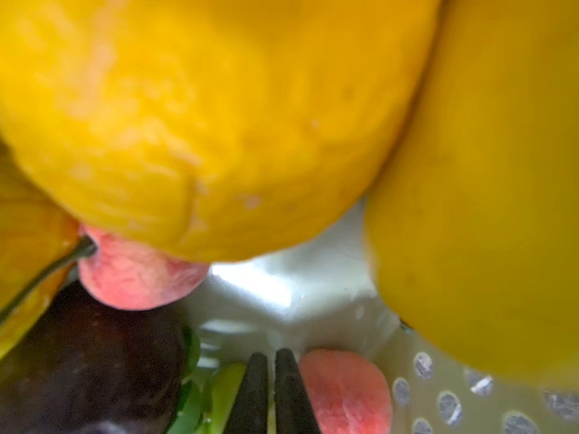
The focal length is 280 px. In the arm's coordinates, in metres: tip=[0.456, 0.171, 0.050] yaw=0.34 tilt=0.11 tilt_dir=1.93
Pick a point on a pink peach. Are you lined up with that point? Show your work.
Pink peach: pixel (346, 400)
Where the gripper would land: (268, 307)
Error right in the image ≈ 0.030 m
Error up in the image ≈ -0.022 m
Image right, in the arm's axes = (cos(yaw), sin(yaw)) = (cos(0.34), sin(0.34)) = (0.943, 0.333)
Image up, in the arm's axes = (-sin(yaw), cos(yaw)) = (-0.333, 0.943)
Move = error right × image right + error up × image up = 0.030 × (0.943, 0.333) + (-0.022) × (-0.333, 0.943) = (0.036, -0.011) m
Target = tip + move = (0.456, 0.171) + (0.036, -0.011) = (0.492, 0.160) m
Length of the move = √(0.036² + (-0.011)²) = 0.038 m
Lined up (within 0.02 m)? 0.038 ≥ 0.02, so no
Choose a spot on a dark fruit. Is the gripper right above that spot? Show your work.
Dark fruit: pixel (79, 370)
Where the gripper would land: (268, 307)
Error right in the image ≈ -0.050 m
Error up in the image ≈ 0.017 m, after correcting for the viewing angle (in raw pixels, the point is below the landing spot)
Image right, in the arm's axes = (cos(yaw), sin(yaw)) = (cos(0.34), sin(0.34)) = (0.943, 0.333)
Image up, in the arm's axes = (-sin(yaw), cos(yaw)) = (-0.333, 0.943)
Move = error right × image right + error up × image up = -0.050 × (0.943, 0.333) + 0.017 × (-0.333, 0.943) = (-0.053, -0.001) m
Target = tip + move = (0.456, 0.171) + (-0.053, -0.001) = (0.403, 0.170) m
Length of the move = √((-0.053)² + (-0.001)²) = 0.053 m
Lined up (within 0.02 m)? 0.053 ≥ 0.02, so no
